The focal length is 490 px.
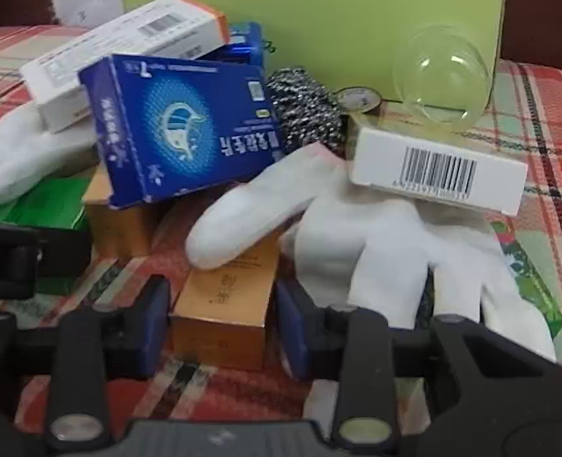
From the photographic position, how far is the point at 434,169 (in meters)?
0.166

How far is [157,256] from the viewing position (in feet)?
0.677

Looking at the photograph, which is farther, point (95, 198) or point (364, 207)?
point (95, 198)

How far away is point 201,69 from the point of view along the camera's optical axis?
0.676ft

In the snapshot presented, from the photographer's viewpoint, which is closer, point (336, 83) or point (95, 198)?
point (95, 198)

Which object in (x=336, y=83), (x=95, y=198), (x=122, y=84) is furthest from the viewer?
(x=336, y=83)

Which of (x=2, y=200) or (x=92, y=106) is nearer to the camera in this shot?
(x=92, y=106)

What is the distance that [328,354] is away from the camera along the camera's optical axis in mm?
96

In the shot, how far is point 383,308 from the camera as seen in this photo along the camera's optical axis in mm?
146

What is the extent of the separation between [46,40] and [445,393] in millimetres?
537

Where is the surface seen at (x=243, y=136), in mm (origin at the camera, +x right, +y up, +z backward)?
(-17, 42, -221)

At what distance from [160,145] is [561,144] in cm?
26.5

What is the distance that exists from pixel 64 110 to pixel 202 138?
8.7 cm

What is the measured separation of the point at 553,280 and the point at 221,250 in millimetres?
150

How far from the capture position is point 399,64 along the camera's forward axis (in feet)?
1.020

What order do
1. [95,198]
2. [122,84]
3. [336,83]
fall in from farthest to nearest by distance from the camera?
[336,83], [95,198], [122,84]

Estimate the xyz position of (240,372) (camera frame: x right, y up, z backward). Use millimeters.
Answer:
(-13, -49, -162)

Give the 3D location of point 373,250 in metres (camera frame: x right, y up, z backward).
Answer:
(0.029, -0.007, -0.152)

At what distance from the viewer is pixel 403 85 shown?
32.1 centimetres

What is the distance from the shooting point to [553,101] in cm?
33.9

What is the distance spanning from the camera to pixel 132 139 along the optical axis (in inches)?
6.56

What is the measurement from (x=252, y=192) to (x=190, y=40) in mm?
119

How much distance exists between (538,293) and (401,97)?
0.643ft
